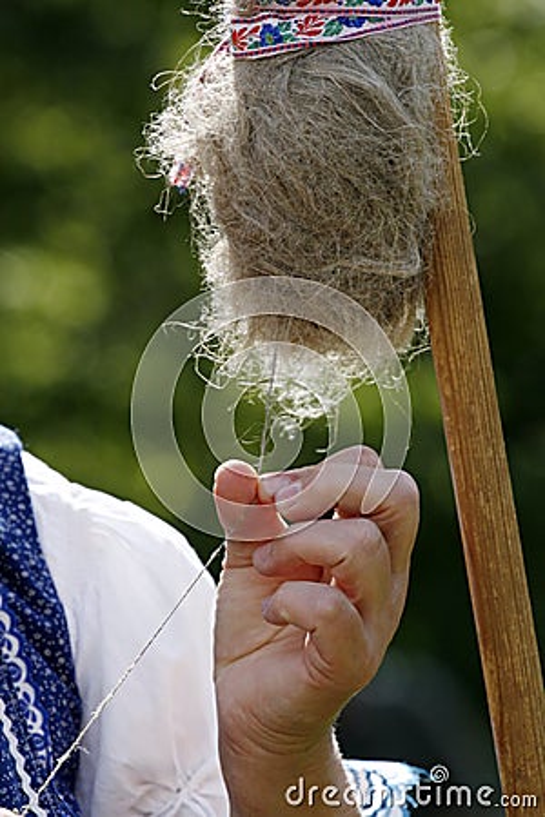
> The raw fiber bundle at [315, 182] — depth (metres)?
about 0.98 metres
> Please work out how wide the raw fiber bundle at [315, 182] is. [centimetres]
about 11 centimetres
